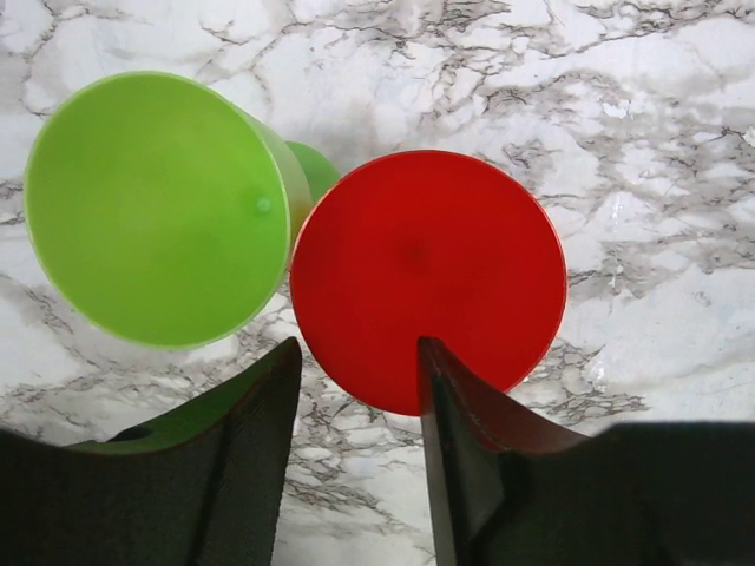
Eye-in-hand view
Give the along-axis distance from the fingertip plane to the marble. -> 18.3 centimeters
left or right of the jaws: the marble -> Right
